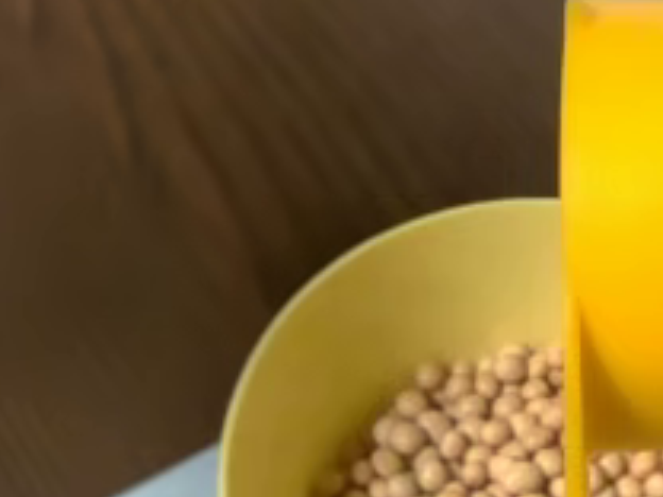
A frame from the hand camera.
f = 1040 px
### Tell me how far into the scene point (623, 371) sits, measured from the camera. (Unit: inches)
4.6 inches.

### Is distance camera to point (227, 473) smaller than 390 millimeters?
Yes.

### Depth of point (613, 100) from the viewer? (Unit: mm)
116 millimeters.

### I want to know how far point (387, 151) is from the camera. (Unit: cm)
34.7 centimeters.

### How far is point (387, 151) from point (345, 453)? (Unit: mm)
150 millimeters.

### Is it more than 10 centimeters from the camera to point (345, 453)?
Yes.

